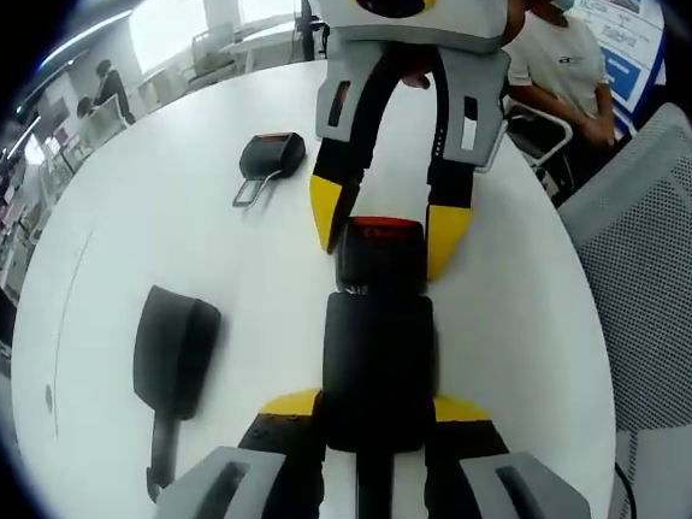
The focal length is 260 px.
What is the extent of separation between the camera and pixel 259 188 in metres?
0.19

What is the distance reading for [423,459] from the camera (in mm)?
96

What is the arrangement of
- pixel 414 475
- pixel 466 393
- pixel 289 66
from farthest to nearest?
pixel 289 66 > pixel 466 393 > pixel 414 475

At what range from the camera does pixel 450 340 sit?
0.13 meters

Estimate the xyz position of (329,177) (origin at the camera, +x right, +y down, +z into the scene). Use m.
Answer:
(-0.010, -0.045, 0.136)

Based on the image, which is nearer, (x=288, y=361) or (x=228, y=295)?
(x=288, y=361)

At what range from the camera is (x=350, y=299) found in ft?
0.38

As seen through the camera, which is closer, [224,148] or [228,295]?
[228,295]

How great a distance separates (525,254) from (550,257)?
0.03 m

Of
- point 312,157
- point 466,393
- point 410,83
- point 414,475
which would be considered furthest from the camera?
point 312,157

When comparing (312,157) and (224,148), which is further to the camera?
(224,148)

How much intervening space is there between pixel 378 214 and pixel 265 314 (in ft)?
0.33

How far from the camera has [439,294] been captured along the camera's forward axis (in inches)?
5.66

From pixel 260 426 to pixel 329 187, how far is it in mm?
120

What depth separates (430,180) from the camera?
11.7 centimetres

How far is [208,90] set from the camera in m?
0.42

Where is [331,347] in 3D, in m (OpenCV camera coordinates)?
(-0.007, 0.038, 0.105)

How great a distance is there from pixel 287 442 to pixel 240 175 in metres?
0.22

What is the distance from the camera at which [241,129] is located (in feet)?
0.90

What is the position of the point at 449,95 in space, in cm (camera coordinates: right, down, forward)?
(4.6, -7.8, 9.4)

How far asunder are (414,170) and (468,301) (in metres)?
0.12

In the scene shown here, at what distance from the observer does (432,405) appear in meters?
0.09
